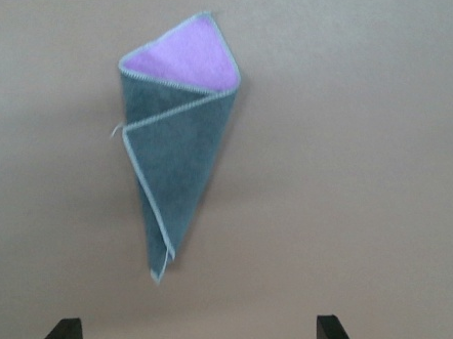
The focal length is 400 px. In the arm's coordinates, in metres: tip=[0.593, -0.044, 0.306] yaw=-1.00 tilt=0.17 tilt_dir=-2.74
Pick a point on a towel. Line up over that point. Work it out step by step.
Towel: at (180, 80)
Where the gripper would land: (223, 153)
Gap right in the picture ≈ -0.045 m
Gap up in the picture ≈ 0.084 m
Picture right, in the arm's axes = (cos(yaw), sin(yaw)) = (cos(-1.00), sin(-1.00)) = (0.540, -0.841)
Picture up, in the arm's axes = (-sin(yaw), cos(yaw)) = (0.841, 0.540)
Move = gap right * picture right + gap up * picture up = -0.045 * (0.540, -0.841) + 0.084 * (0.841, 0.540) = (0.046, 0.083) m
New position = tip + move = (0.593, -0.044) + (0.046, 0.083) = (0.639, 0.039) m
Length of the move = sqrt(0.046^2 + 0.083^2) = 0.095 m
Lined up already (within 0.02 m)? 0.095 >= 0.02, so no
